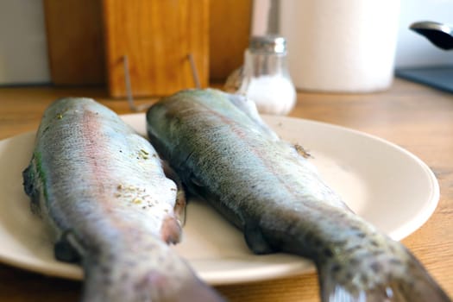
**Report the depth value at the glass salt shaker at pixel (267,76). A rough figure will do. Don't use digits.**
Eighty-six centimetres

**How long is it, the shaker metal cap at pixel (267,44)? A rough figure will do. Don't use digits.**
Four centimetres

